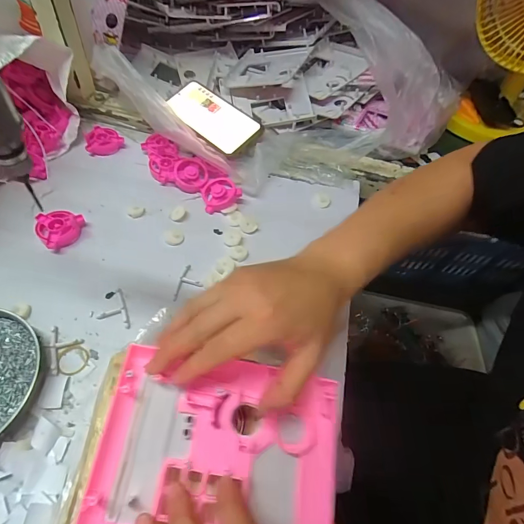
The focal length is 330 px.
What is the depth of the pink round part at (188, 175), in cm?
46.8
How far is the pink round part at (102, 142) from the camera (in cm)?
50.2
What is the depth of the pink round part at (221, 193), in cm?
45.4
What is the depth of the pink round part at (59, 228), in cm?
40.7
